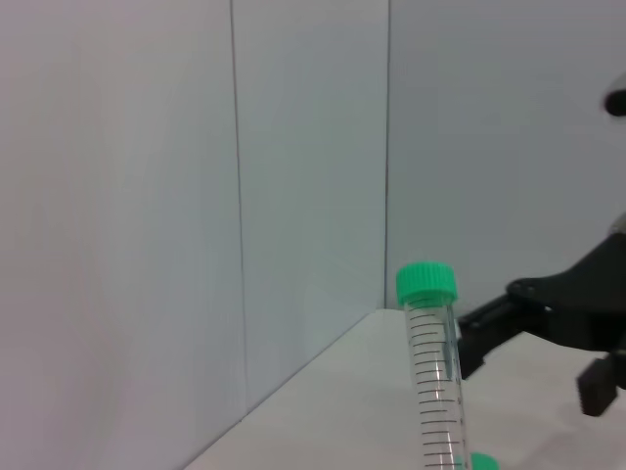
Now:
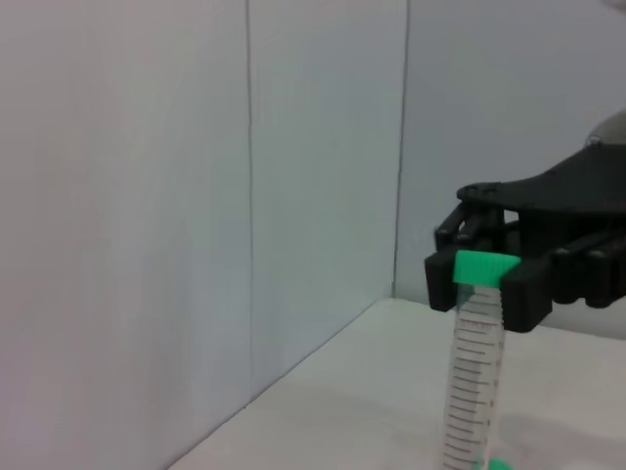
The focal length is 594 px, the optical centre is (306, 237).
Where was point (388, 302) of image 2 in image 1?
[379, 313]
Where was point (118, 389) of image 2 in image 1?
[115, 405]
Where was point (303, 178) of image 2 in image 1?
[289, 195]
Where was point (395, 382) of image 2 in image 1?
[387, 390]
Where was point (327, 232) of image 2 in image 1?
[315, 246]
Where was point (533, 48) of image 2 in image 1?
[507, 62]
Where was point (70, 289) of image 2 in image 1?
[66, 308]
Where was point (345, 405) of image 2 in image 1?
[339, 415]
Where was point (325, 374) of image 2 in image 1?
[318, 386]
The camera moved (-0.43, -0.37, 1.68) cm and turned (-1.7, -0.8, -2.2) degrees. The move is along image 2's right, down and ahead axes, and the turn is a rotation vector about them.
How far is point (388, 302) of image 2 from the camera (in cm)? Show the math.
Same point in image 1: (379, 313)
Lens distortion: small
Without the rotation = (379, 313) rotated by (1.7, 0.8, 2.2) degrees = (385, 298)
Shift in y = 298 − 302 = -4 px, too small to triangulate
Depth by eye ≈ 88.9 cm
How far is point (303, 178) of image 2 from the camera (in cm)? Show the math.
Same point in image 1: (289, 195)
Lens distortion: small
Without the rotation = (289, 195) rotated by (1.7, 0.8, 2.2) degrees = (299, 177)
Shift in x = 299 − 303 = -4 px, too small to triangulate
Depth by eye ≈ 60.8 cm
